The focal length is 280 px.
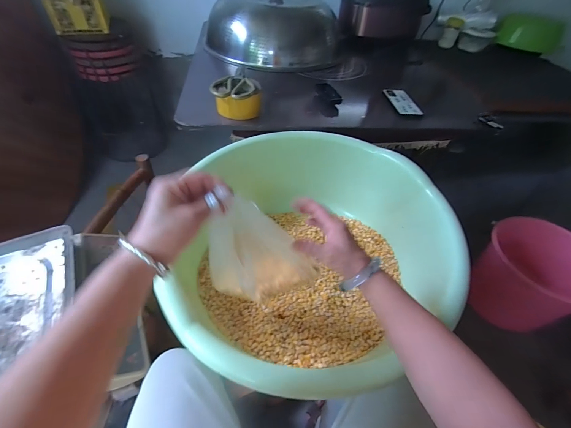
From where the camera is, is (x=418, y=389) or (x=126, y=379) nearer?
(x=418, y=389)

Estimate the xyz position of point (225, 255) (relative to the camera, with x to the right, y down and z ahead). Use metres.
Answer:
(-0.089, 0.062, 0.417)

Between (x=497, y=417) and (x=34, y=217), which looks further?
(x=34, y=217)

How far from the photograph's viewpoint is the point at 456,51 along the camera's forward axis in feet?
4.77

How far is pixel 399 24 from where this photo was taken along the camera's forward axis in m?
1.23

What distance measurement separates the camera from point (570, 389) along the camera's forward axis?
836 millimetres

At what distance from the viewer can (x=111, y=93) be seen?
4.756 feet

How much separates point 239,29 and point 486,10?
125.3 centimetres

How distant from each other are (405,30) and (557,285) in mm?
1191

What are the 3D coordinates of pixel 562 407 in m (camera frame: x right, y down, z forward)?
(0.866, 0.606, 0.867)

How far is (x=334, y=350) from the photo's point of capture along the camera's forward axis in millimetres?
500

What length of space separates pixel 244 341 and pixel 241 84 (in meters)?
0.58

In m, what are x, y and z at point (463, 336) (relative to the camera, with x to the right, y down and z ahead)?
(0.741, 0.510, 1.153)

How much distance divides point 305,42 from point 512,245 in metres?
1.16

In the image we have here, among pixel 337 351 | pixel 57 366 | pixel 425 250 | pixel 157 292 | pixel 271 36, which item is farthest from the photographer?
pixel 271 36

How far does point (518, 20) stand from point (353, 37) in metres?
0.83

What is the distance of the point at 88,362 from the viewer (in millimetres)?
221

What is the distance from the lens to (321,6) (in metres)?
1.09

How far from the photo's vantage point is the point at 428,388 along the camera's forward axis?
12.33 inches

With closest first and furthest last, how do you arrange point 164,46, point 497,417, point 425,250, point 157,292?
point 497,417 → point 157,292 → point 425,250 → point 164,46

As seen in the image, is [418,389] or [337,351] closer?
[418,389]

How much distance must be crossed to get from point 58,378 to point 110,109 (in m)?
1.62

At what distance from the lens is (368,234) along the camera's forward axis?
747 millimetres
